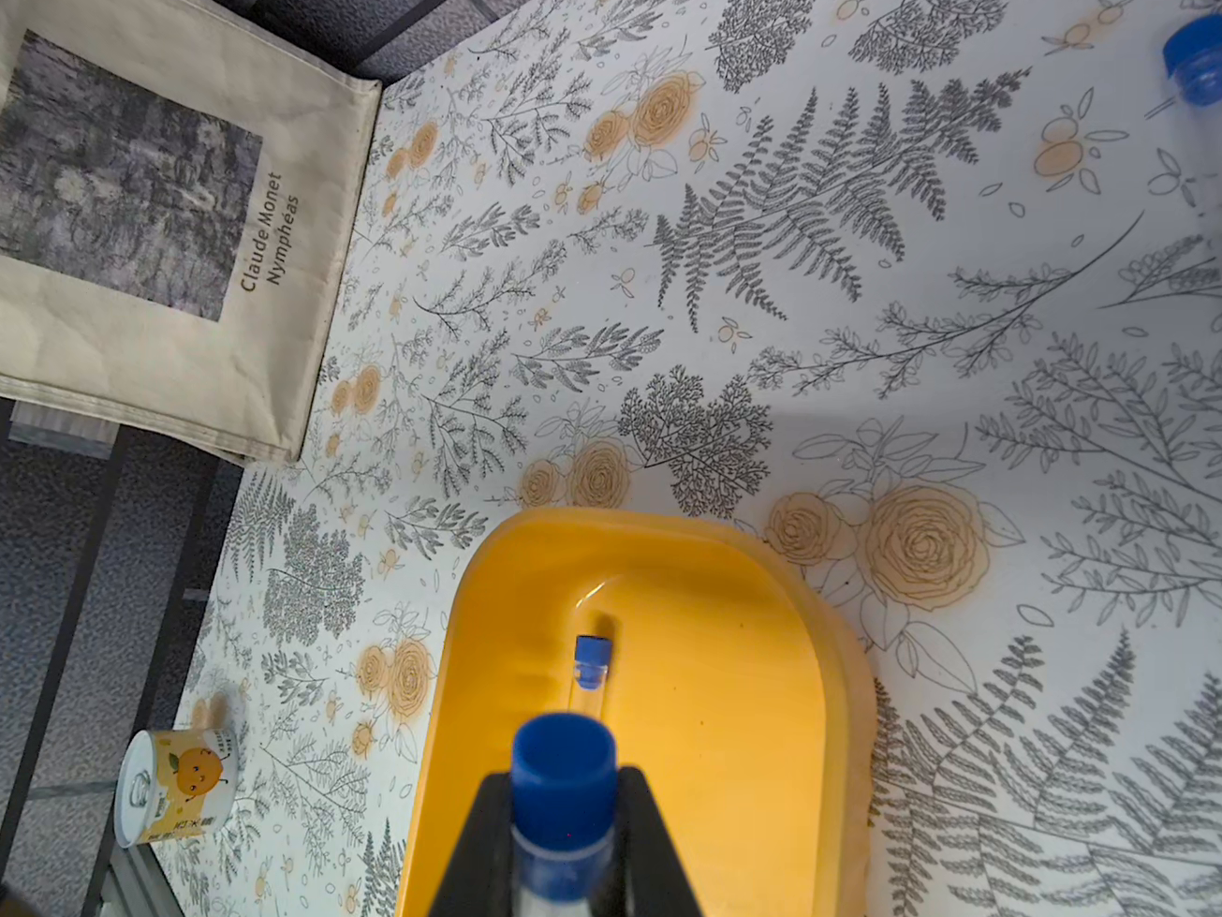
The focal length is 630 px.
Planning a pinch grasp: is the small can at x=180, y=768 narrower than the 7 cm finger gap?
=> Nope
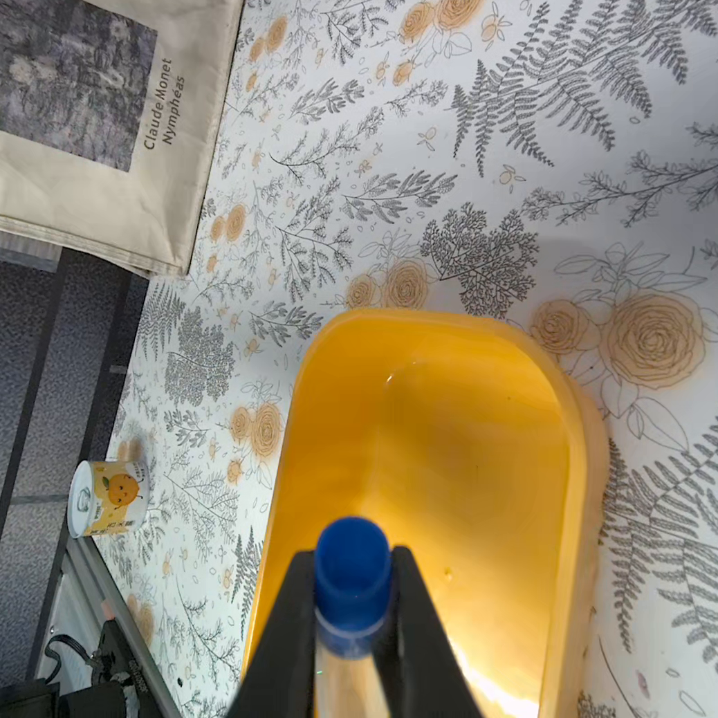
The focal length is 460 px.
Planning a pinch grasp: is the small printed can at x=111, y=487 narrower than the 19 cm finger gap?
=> Yep
